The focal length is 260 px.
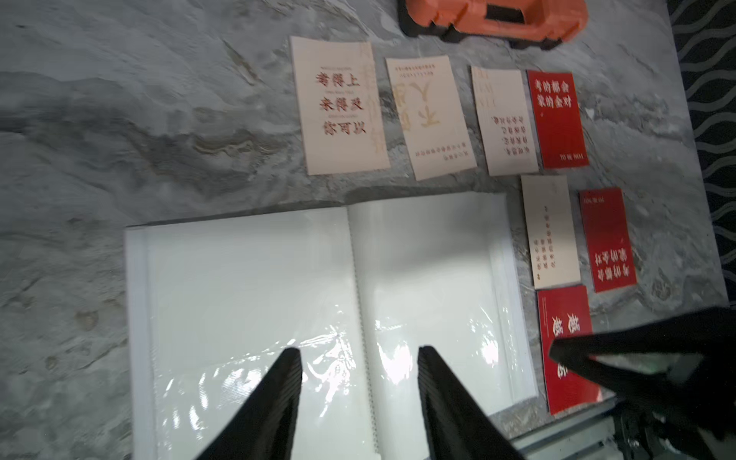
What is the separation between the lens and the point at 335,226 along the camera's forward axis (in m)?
0.255

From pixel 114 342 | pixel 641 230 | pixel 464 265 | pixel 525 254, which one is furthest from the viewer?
pixel 641 230

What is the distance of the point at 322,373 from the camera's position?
0.785 ft

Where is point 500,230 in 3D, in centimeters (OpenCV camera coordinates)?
(17.7, 1.5, 33.2)

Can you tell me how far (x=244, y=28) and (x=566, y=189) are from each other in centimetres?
46.2

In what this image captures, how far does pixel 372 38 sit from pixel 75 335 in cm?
38.7

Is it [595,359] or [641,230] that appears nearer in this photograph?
[595,359]

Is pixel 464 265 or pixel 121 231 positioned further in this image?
pixel 464 265

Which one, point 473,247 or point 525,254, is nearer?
point 473,247

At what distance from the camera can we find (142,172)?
22.6 cm

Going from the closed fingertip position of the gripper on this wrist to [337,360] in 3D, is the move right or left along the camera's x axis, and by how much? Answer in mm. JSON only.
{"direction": "left", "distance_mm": 24}

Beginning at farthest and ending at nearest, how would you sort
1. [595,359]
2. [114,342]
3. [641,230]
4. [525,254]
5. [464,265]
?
[641,230] → [525,254] → [464,265] → [114,342] → [595,359]

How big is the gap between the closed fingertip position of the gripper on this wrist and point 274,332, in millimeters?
166

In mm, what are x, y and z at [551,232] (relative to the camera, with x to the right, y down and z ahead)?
(267, 19, 362)

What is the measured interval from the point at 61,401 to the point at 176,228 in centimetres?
14.1

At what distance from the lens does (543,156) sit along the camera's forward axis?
37.3 centimetres

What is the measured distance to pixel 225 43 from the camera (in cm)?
25.9

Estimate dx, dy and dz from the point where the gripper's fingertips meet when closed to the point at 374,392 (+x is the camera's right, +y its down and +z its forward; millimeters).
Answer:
(11, 102, 145)

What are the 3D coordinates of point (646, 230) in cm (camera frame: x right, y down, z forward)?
(47.0, 1.9, 42.5)

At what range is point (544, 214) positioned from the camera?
36.1 centimetres

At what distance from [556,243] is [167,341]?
1.515 ft

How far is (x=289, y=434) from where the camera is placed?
8.3cm

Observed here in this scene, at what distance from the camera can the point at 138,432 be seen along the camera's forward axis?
199mm

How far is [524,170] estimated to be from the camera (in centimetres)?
36.0

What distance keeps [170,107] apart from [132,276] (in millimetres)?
144

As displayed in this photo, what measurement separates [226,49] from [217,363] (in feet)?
0.909

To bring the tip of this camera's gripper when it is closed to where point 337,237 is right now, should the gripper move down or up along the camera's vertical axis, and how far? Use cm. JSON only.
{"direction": "up", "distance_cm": 3.2}
